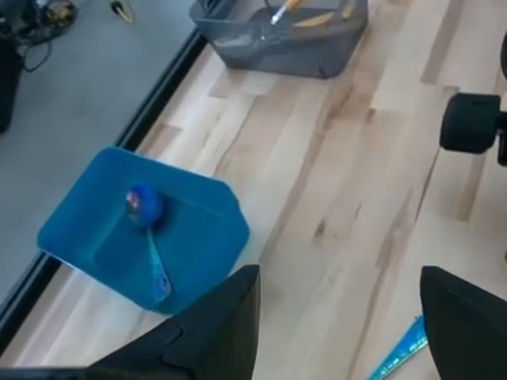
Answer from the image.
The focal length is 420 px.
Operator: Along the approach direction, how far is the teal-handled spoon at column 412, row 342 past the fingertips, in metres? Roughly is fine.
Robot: 0.18
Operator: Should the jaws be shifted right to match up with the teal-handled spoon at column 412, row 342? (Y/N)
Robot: Y.
